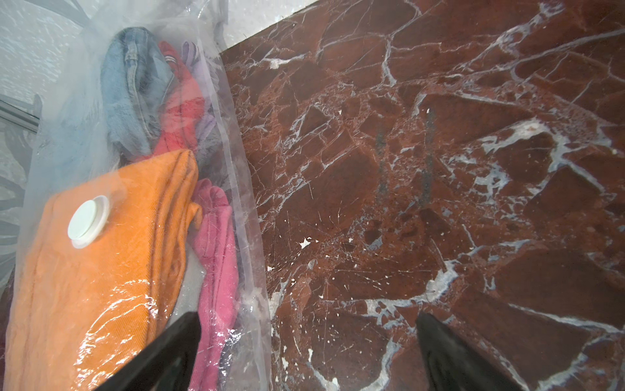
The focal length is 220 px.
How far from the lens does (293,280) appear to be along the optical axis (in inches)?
9.49

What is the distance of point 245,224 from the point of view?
0.285 m

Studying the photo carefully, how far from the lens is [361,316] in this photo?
0.206 m

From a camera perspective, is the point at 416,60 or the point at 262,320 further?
the point at 416,60

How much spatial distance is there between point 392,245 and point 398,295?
4.2 centimetres

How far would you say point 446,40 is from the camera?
0.267 metres

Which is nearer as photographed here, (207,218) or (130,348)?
(130,348)

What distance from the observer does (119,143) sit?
0.296 meters

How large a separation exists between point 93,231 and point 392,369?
30.3cm

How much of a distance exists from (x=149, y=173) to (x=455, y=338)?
302 mm

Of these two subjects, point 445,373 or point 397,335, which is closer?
point 445,373

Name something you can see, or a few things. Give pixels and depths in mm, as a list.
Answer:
- bag (246, 209): 291 mm

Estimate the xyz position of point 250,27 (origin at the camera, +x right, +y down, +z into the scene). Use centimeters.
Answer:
(-11.1, -32.1, 44.6)

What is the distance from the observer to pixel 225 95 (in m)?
0.367

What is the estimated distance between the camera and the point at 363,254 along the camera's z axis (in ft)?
0.731

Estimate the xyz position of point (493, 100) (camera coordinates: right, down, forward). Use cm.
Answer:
(19.2, -9.2, 22.4)

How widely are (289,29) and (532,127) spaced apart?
374 millimetres

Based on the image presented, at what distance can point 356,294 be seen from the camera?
0.213m
